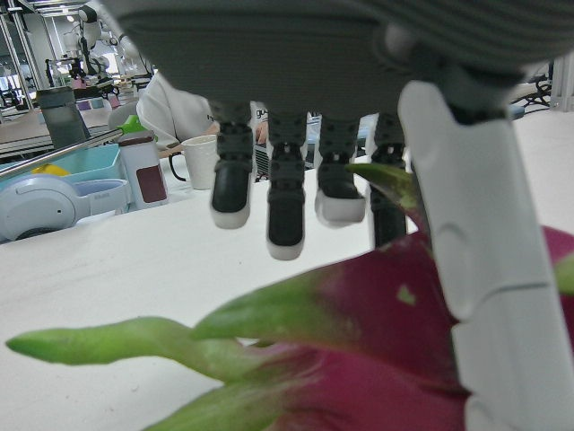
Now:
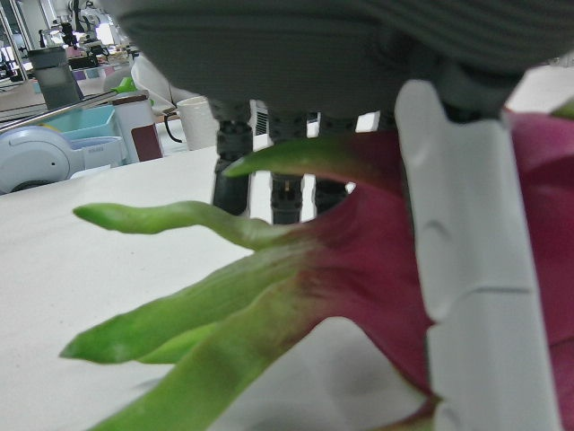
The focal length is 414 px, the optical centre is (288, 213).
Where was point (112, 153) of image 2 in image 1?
[118, 198]
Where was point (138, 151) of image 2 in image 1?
[143, 192]
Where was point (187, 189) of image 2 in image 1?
[194, 241]
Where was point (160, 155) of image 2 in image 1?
[165, 196]
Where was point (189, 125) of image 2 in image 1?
[194, 164]
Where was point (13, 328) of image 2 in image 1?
[18, 402]
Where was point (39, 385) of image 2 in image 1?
out of view
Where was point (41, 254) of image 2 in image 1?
[46, 314]
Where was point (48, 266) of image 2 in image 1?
hidden
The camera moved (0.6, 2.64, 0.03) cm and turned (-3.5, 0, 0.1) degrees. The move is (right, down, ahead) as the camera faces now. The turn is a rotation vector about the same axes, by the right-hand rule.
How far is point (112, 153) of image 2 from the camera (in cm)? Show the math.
Match in image 1: (118, 198)
Lens distortion: small
Without the rotation = (118, 198) rotated by (3.5, 0, -0.1) degrees = (117, 173)
Shift in y = 173 − 153 = 20 px
Pixels from centre = 173 − 213 = -40 px
Depth = (focal length × move down − pixels from centre × move ahead) / shift = (414 × 2.64 − (-40) × 0.03) / 20 = (1092.96 − (-1.2)) / 20 = 1094.16 / 20 = 54.7 cm
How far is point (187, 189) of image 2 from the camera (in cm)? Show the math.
Match in image 1: (194, 241)
Lens distortion: small
Without the rotation = (194, 241) rotated by (3.5, 0, -0.1) degrees = (194, 216)
Shift in y = 216 − 189 = 27 px
Pixels from centre = 216 − 213 = 3 px
Depth = (focal length × move down − pixels from centre × move ahead) / shift = (414 × 2.64 − 3 × 0.03) / 27 = (1092.96 − 0.09) / 27 = 1092.87 / 27 = 40.5 cm
